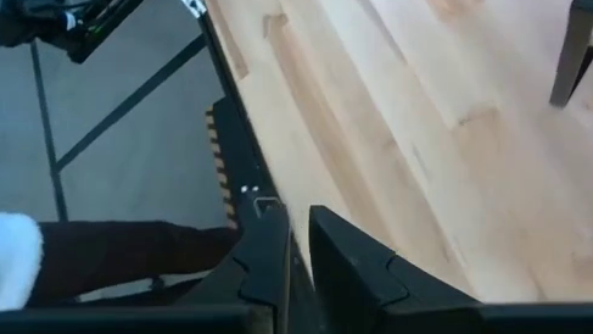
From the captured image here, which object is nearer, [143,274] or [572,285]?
[572,285]

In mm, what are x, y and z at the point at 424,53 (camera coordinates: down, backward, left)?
(-107, -376, -120)

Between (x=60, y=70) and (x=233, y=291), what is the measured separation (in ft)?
8.868

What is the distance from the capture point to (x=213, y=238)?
1.146 m

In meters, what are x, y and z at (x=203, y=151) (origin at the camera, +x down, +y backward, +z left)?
(-0.063, -1.594, 0.381)

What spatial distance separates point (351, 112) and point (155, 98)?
157.5cm

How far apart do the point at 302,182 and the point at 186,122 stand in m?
1.342

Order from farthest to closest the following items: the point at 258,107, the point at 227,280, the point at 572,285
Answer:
the point at 258,107 > the point at 572,285 > the point at 227,280

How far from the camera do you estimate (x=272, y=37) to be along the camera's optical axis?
47.0 centimetres

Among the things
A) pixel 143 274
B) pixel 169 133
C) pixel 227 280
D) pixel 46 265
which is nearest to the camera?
pixel 227 280

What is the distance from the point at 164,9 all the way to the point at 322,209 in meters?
2.027

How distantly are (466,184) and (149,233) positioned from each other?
814 mm

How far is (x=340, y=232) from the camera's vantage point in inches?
3.46

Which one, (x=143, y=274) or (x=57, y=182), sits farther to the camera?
(x=57, y=182)

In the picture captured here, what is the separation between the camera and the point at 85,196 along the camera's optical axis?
6.485 feet

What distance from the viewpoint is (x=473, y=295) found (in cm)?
33.5

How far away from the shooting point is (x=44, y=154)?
2246mm

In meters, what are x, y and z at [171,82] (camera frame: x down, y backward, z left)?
(-0.385, -1.748, 0.572)

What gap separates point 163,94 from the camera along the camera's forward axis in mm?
1762

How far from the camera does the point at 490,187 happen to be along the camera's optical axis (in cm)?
33.8

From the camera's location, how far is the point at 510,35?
13.45 inches

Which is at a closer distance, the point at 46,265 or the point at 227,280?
the point at 227,280

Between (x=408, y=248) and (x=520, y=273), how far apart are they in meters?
0.086
